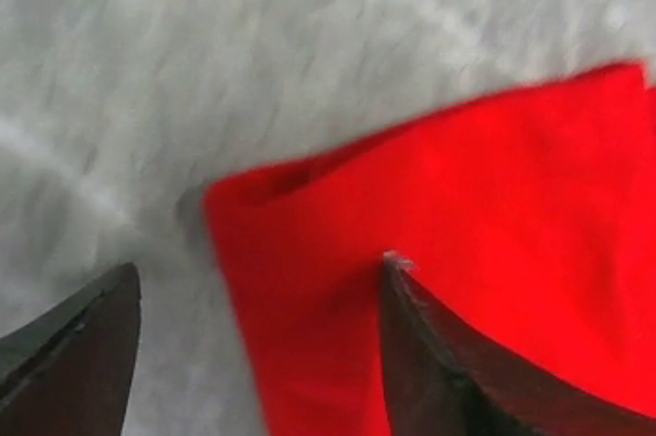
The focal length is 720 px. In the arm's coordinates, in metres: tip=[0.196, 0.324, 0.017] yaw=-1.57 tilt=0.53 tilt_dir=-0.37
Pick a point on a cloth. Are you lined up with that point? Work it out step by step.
Cloth: at (645, 238)
Spot straight below the gripper: (251, 270)
Error right in the image ≈ 0.096 m
Error up in the image ≈ -0.001 m
Image right, in the arm's axes = (cos(yaw), sin(yaw)) = (cos(-1.57), sin(-1.57)) = (0.001, -1.000)
Image up, in the arm's axes = (-sin(yaw), cos(yaw)) = (1.000, 0.001)
Move = error right * image right + error up * image up = 0.096 * (0.001, -1.000) + (-0.001) * (1.000, 0.001) = (-0.001, -0.096) m
Target = tip + move = (0.196, 0.324) + (-0.001, -0.096) = (0.195, 0.228) m
Length of the move = sqrt((-0.001)^2 + (-0.096)^2) = 0.096 m
Lined up (within 0.02 m)? 0.096 >= 0.02, so no
